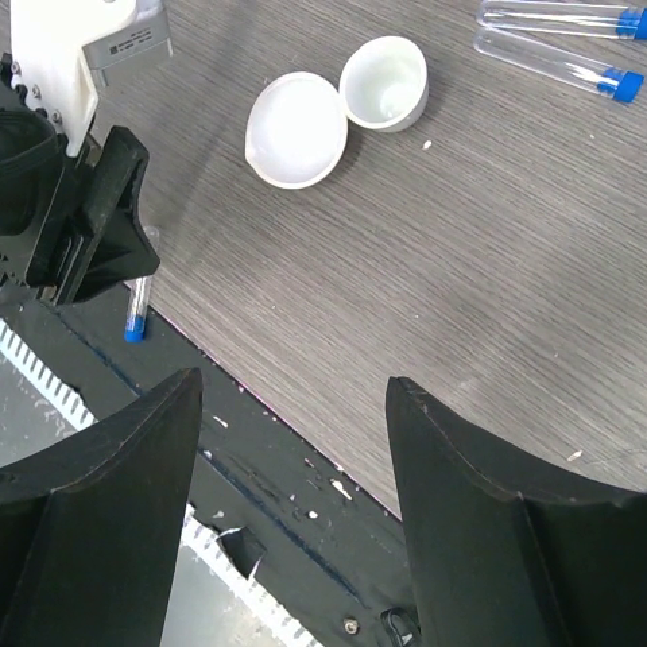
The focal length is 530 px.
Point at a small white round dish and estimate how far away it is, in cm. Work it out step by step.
Location: (297, 120)
Edges: (287, 187), (306, 73)
Size in the image = sqrt((306 - 287)^2 + (187 - 73)^2) = 116 px
Real size ≈ 6.4 cm
Depth = focal length * real size / size in the image = 530 * 6.4 / 116 = 29.2 cm
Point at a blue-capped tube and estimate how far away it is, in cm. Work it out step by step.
Location: (597, 77)
Edges: (475, 36), (638, 90)
Size in the image = sqrt((638 - 475)^2 + (90 - 36)^2) = 172 px
Real size ≈ 8.5 cm
Depth = focal length * real size / size in the image = 530 * 8.5 / 172 = 26.2 cm
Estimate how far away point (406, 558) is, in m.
0.319
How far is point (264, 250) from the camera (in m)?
0.343
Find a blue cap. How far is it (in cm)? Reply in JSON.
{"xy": [135, 326], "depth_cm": 38.0}
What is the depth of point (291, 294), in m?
0.337
